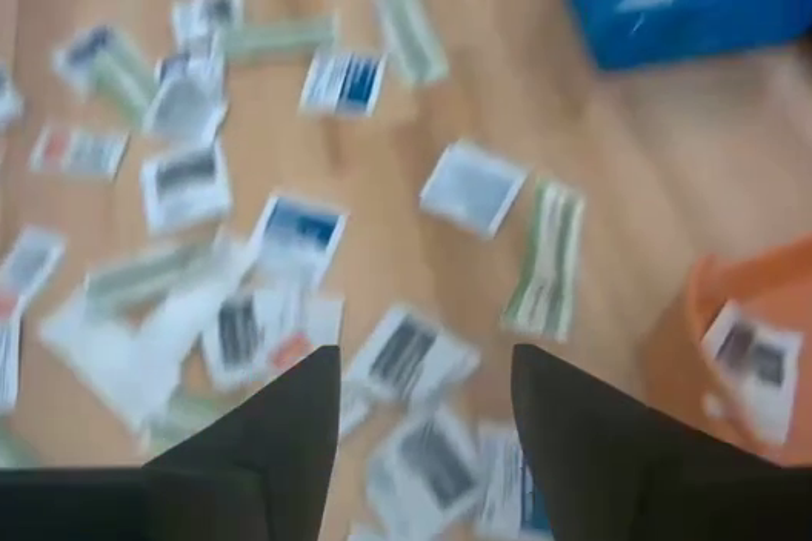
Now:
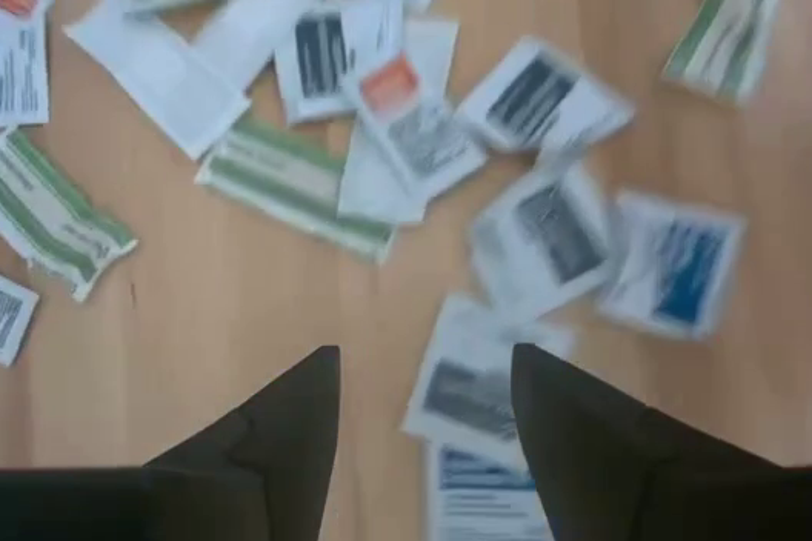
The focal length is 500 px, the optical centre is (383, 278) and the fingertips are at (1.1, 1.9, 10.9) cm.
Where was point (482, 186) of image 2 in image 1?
[368, 434]
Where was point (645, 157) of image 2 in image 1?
[496, 392]
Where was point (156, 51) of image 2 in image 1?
[107, 345]
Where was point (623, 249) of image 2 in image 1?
[489, 472]
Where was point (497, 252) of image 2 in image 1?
[388, 487]
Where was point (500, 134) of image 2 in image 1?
[381, 386]
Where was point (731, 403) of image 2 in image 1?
out of view
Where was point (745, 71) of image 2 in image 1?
[559, 317]
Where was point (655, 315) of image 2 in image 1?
[522, 527]
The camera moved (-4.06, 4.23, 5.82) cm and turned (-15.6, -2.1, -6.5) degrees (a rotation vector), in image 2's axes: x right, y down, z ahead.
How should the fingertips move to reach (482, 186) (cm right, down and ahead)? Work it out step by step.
In image 1: (368, 434)
Lens distortion: small
Without the rotation = (368, 434) rotated by (15.6, 2.1, 6.5) degrees = (377, 292)
Disparity in y = 292 - 186 = 106 px
Pixels from centre = 292 - 278 = 14 px
Depth = (focal length * move down - pixels from centre * move ahead) / disparity = (500 * 4.23 - 14 * 5.82) / 106 = (2115 - 81.48) / 106 = 2033.52 / 106 = 19.2 cm
Right of the camera = (x - centre x) * depth / focal length = (482 - 383) * 19.2 / 500 = 3.8 cm
Down from the camera = (y - centre y) * depth / focal length = (186 - 278) * 19.2 / 500 = -3.5 cm
From the fingertips = (right, down, depth) - fingertips = (3.8, -3.5, 19.2) - (1.1, 1.9, 10.9) = (2.7, -5.4, 8.3) cm
Between the fingers? no
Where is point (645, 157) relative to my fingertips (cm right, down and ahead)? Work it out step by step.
In image 1: (496, 392)
Lens distortion: small
Without the rotation = (496, 392) rotated by (15.6, 2.1, 6.5) degrees = (506, 267)
Disparity in x = 506 - 645 = -139 px
Pixels from centre = 506 - 383 = 123 px
Depth = (focal length * move right - pixels from centre * move ahead) / disparity = (500 * (-4.06) - 123 * 5.82) / (-139) = (-2030 - 715.86) / (-139) = -2745.86 / (-139) = 19.8 cm
Right of the camera ~ 10.5 cm
Down from the camera ~ -4.9 cm
From the fingertips = (right, down, depth) - fingertips = (10.5, -4.9, 19.8) - (1.1, 1.9, 10.9) = (9.4, -6.8, 8.9) cm
Between the fingers? no
